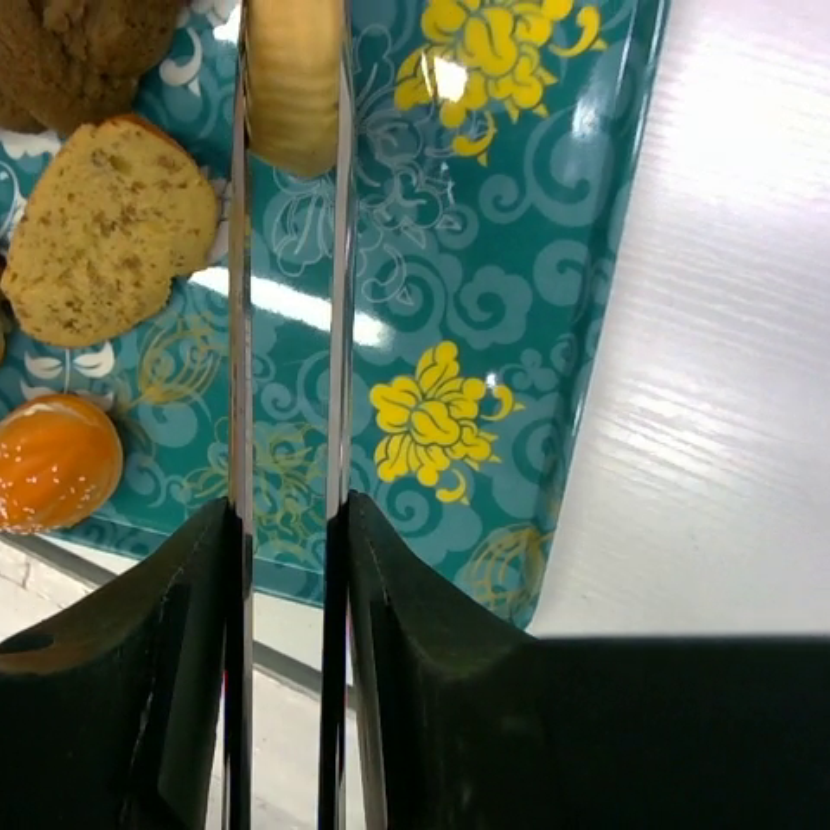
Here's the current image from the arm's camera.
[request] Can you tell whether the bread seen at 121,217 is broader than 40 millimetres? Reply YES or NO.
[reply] YES.
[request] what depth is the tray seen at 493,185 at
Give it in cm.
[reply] The camera is 22.4 centimetres from the tray seen at 493,185.
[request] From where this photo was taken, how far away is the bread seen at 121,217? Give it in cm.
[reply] Its depth is about 23.6 centimetres.
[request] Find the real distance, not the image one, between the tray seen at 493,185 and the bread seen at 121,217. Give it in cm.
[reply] ~12.6 centimetres
